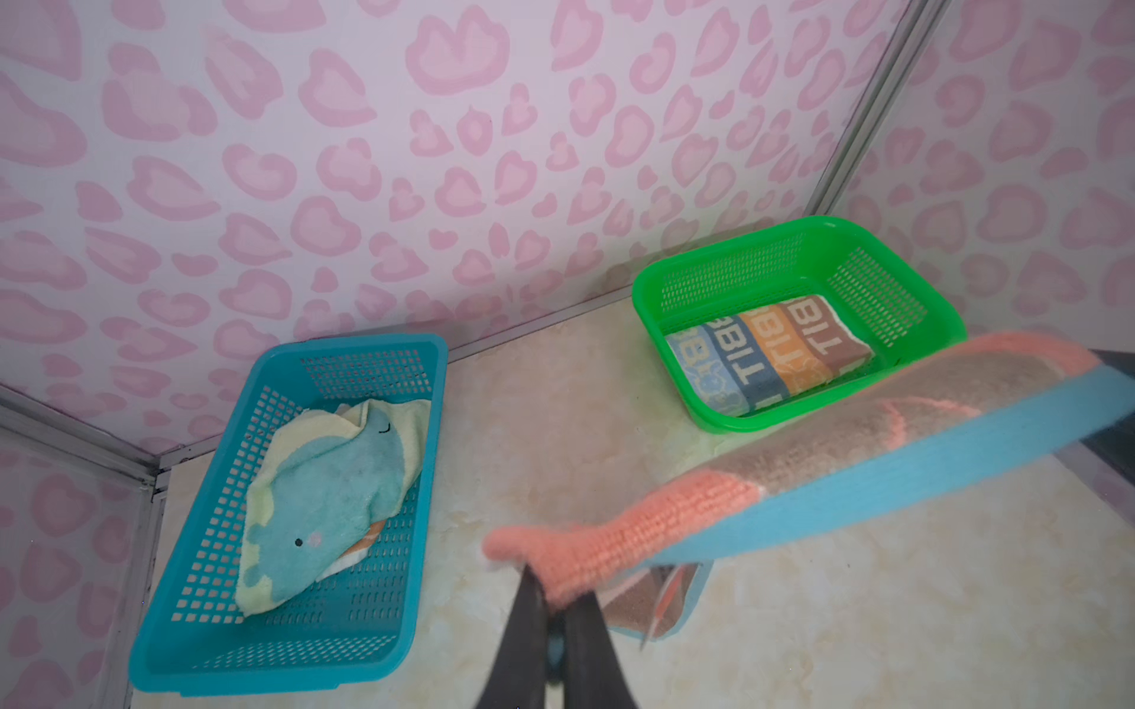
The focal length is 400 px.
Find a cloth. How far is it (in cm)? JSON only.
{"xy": [340, 466], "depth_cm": 49.5}
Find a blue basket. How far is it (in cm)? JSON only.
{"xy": [337, 636], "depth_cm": 43.5}
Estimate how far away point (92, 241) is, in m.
0.381
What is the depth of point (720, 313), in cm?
64.9
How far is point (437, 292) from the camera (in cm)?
58.0
